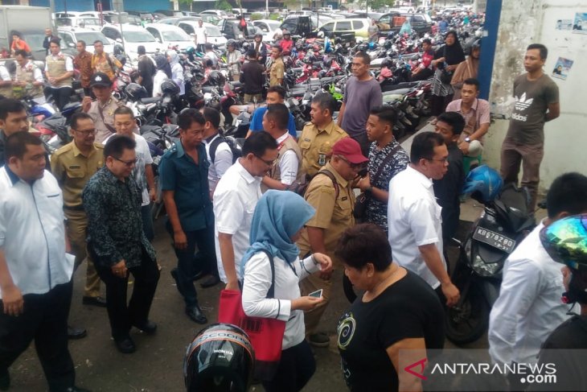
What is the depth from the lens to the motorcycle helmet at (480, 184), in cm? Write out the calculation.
Edges: (466, 176), (501, 190)
Physical size across the view ~ 28.9 cm
Size in pixels = sqrt((501 - 466)**2 + (190 - 176)**2) = 38 px
Focal length ~ 500 px
Depth = focal length * physical size / size in pixels = 500 * 28.9 / 38 = 380.3 cm
